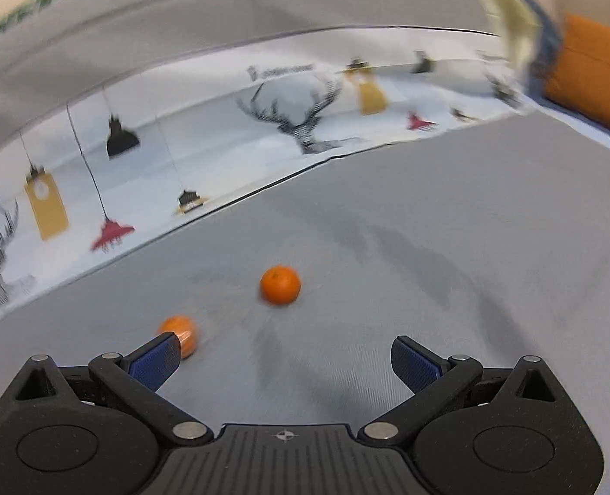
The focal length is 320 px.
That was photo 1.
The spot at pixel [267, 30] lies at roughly 19 in from the camera.
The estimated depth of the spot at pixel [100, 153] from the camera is 17 in.
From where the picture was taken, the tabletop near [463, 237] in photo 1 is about 13 in away.
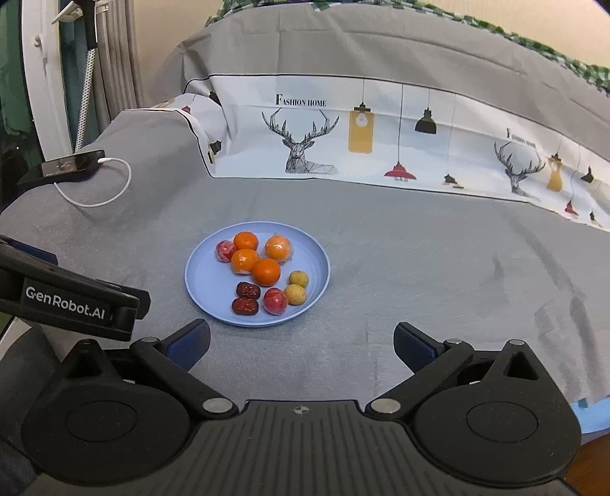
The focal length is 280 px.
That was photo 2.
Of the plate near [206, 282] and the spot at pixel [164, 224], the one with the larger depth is the spot at pixel [164, 224].
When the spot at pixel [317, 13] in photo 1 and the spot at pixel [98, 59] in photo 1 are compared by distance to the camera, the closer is the spot at pixel [98, 59] in photo 1.
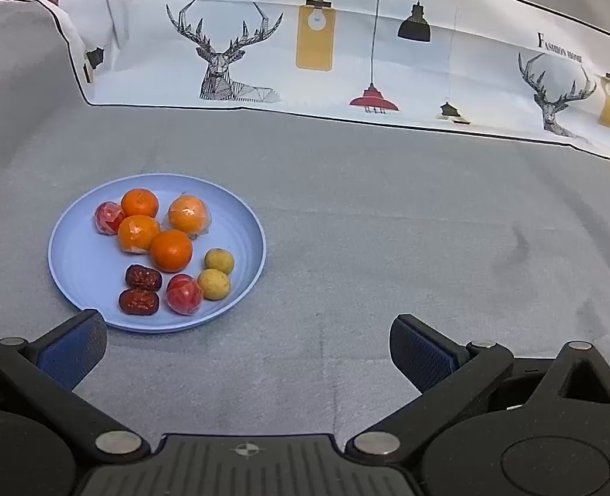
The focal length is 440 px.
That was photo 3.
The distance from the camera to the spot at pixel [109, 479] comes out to 2 in.
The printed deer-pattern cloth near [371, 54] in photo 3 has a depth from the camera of 27 in.
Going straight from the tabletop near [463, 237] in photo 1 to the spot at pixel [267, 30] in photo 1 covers 18 in.
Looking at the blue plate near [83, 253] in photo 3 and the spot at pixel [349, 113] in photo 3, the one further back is the spot at pixel [349, 113] in photo 3.
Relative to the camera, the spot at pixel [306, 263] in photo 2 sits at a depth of 16 in.
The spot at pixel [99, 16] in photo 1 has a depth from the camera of 14 in.
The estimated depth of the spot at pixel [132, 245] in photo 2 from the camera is 15 in.
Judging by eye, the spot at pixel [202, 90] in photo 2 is 25 in from the camera.
